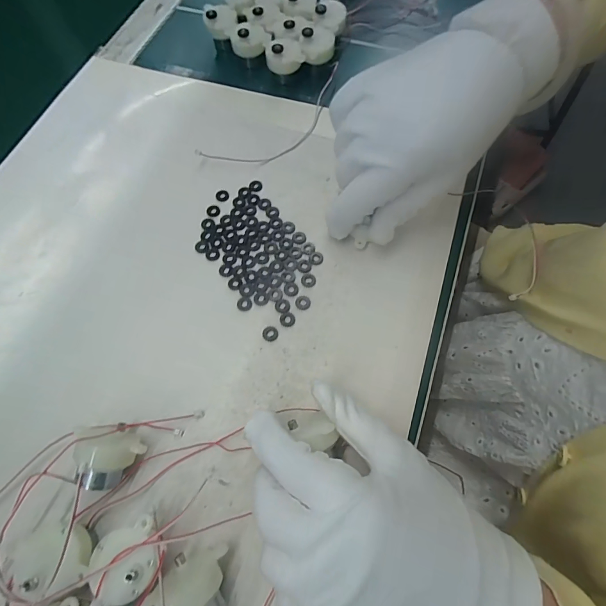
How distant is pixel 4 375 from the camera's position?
0.24 meters

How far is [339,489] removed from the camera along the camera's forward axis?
16.3 cm

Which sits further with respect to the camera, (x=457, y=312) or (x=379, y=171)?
(x=457, y=312)

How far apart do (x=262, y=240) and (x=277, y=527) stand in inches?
7.40

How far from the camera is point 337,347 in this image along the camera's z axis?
0.791 feet

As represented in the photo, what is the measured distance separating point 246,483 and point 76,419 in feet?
0.39

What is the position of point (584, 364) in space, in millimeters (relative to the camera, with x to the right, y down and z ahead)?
(170, 37, 216)

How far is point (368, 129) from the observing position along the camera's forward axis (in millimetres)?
208

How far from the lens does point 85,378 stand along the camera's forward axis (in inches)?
9.50

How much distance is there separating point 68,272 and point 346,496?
0.25 metres

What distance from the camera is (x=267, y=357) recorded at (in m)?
0.24

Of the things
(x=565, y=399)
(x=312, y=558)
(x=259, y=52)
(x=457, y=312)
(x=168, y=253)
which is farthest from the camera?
(x=457, y=312)

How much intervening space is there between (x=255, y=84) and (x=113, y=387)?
0.30m

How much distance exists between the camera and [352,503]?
0.16 meters

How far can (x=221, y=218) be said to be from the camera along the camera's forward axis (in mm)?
283

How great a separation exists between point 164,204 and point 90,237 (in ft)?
0.21

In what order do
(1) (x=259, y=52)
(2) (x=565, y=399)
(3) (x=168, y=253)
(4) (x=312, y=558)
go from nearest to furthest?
(4) (x=312, y=558)
(2) (x=565, y=399)
(3) (x=168, y=253)
(1) (x=259, y=52)

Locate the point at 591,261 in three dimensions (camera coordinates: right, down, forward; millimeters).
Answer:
(179, -26, 222)

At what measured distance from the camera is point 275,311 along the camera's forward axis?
252 millimetres

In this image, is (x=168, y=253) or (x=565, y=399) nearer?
(x=565, y=399)

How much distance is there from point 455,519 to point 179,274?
0.22m

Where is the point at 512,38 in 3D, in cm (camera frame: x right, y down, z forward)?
(11.0, -13.9, 18.8)

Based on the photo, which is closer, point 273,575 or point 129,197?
point 273,575
